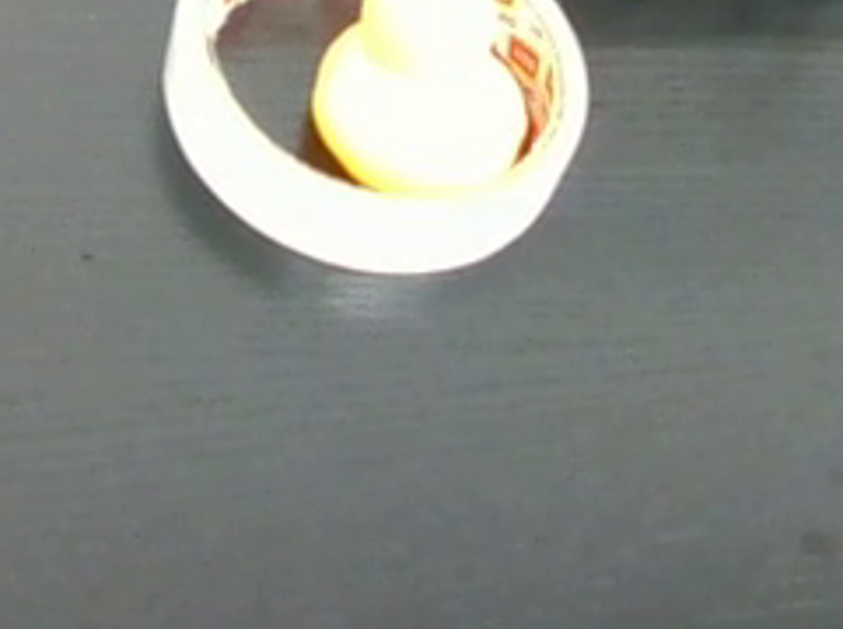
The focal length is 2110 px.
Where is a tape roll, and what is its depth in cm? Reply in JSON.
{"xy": [337, 221], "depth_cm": 44.8}
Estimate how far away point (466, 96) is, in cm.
46.7
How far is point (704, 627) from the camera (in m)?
0.429
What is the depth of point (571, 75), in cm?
48.3
